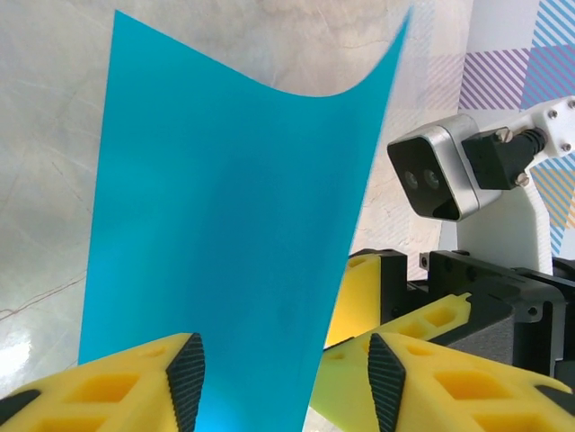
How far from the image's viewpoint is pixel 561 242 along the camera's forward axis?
54.2 centimetres

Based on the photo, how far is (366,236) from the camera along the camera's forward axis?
0.314 meters

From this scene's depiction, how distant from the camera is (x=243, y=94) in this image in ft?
0.529

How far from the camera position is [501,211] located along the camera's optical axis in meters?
0.156

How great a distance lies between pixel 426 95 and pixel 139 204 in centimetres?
35.9

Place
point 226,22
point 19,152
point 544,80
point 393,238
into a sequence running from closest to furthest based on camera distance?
point 19,152, point 226,22, point 393,238, point 544,80

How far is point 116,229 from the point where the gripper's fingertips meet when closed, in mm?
73

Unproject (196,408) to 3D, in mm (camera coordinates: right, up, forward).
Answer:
(-21, -47, 87)

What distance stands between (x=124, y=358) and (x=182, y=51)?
0.108 metres

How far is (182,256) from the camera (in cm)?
14.8

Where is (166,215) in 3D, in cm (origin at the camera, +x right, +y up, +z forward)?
(-4.5, 0.1, 13.8)

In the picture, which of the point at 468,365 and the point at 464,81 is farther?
the point at 464,81

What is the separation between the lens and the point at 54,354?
11.3cm

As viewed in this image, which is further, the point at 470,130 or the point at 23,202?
the point at 470,130

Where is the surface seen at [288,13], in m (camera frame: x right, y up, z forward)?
(0.003, 0.103, 0.177)

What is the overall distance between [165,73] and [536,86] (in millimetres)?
597

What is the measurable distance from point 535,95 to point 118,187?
24.45 inches

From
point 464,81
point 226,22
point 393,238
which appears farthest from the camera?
point 464,81

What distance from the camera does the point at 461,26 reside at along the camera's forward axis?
1.512ft

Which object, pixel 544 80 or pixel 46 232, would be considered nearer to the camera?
pixel 46 232

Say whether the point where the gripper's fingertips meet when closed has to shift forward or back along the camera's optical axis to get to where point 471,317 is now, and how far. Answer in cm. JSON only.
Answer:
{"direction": "forward", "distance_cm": 2.1}

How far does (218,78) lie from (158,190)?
0.177 feet

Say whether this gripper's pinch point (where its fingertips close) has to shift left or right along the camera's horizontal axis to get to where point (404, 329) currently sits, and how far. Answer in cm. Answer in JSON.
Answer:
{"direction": "right", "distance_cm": 4.1}

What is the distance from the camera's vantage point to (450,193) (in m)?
0.150

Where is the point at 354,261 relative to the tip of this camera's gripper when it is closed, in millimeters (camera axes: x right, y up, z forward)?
(39, 11, 101)

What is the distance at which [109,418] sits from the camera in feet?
0.180

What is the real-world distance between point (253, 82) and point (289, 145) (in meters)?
0.042
